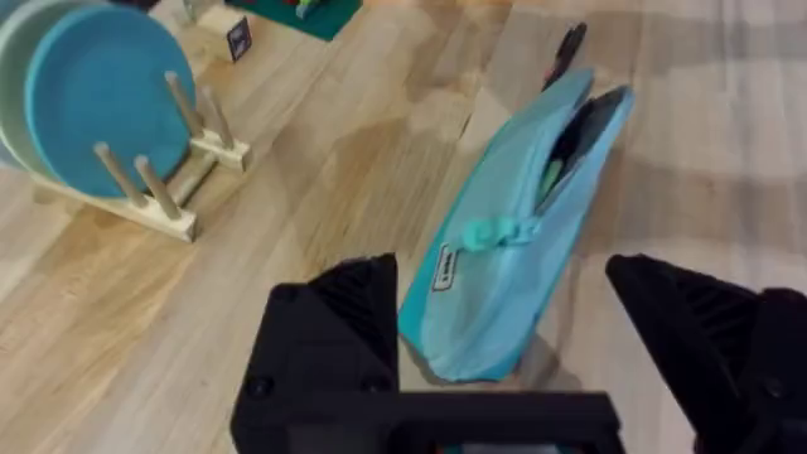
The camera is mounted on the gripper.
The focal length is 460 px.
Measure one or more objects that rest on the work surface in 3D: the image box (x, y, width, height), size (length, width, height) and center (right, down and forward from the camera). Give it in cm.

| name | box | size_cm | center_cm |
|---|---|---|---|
| light blue pencil case | [398, 71, 235, 310] | [19.2, 7.7, 10.5] | [6.7, -0.1, 28.4] |

